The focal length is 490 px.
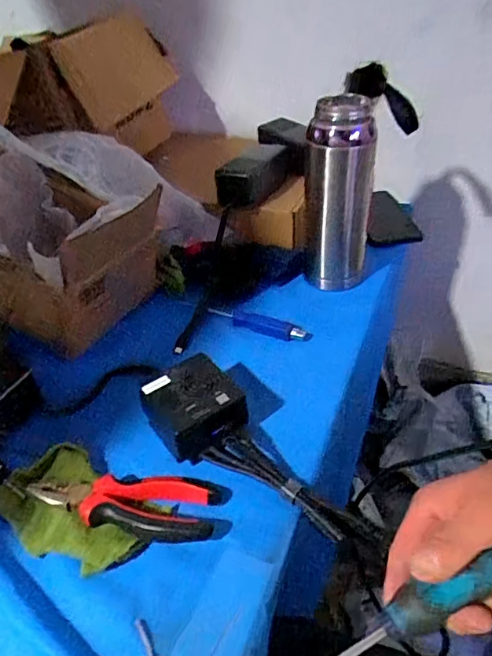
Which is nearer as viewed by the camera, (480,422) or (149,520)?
(149,520)

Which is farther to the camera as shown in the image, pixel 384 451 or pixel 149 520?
pixel 384 451

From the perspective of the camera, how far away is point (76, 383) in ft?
1.698

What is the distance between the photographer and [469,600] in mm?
288

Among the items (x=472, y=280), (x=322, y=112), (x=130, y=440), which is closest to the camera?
(x=130, y=440)

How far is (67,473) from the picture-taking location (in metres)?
0.415

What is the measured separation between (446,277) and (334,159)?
42.9cm

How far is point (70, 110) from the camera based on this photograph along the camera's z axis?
628mm

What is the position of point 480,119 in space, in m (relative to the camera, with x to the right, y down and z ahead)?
(0.377, -0.336, 0.785)

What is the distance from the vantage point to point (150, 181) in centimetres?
62.9

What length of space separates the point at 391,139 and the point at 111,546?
0.607 m

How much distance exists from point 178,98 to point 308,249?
41.3cm

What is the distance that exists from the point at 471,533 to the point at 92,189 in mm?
513

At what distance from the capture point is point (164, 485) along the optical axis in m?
0.405

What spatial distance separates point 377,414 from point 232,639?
26.93 inches

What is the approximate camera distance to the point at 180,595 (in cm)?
34.9

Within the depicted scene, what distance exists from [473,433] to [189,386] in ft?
2.293

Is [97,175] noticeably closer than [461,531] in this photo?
No

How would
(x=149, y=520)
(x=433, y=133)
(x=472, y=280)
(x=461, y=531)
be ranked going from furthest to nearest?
(x=472, y=280), (x=433, y=133), (x=149, y=520), (x=461, y=531)

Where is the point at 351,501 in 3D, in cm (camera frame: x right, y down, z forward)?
(19.9, 32.6, 92.0)

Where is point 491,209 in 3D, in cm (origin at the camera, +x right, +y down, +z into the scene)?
(37.9, -18.3, 75.4)

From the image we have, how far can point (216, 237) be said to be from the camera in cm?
66.2

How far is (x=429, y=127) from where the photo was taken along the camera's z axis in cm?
71.2
